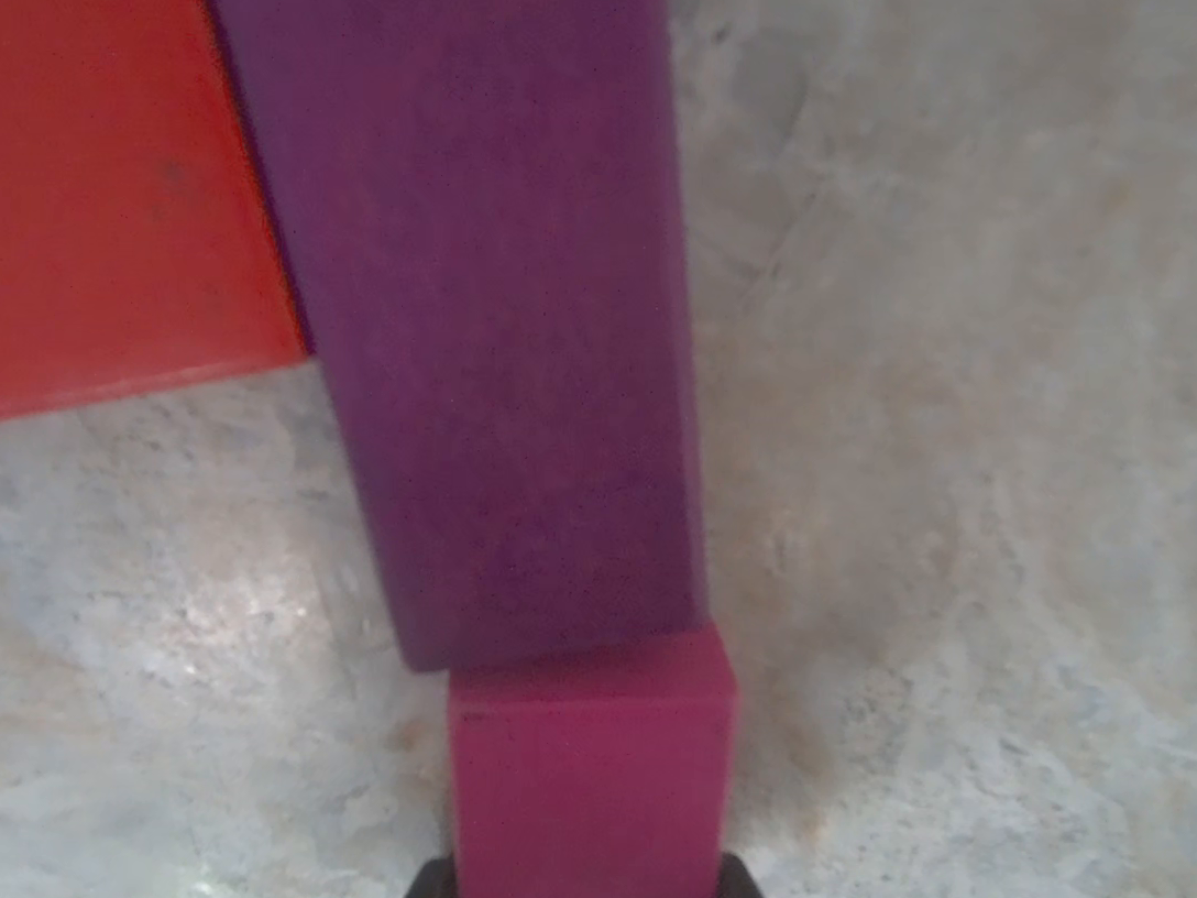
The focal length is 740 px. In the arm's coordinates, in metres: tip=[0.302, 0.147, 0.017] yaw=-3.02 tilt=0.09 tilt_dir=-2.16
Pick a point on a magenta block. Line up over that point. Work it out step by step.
Magenta block: pixel (589, 770)
Going straight down, the gripper lands at: (586, 880)
Error right in the image ≈ -0.001 m
Error up in the image ≈ 0.028 m
Image right, in the arm's axes = (cos(yaw), sin(yaw)) = (cos(-3.02), sin(-3.02)) = (-0.993, -0.121)
Image up, in the arm's axes = (-sin(yaw), cos(yaw)) = (0.121, -0.993)
Move = error right * image right + error up * image up = -0.001 * (-0.993, -0.121) + 0.028 * (0.121, -0.993) = (0.004, -0.028) m
Target = tip + move = (0.302, 0.147) + (0.004, -0.028) = (0.306, 0.119) m
Distance to move = sqrt(0.004^2 + (-0.028)^2) = 0.028 m
Lined up to begin with (within 0.02 m)? 0.028 >= 0.02, so no
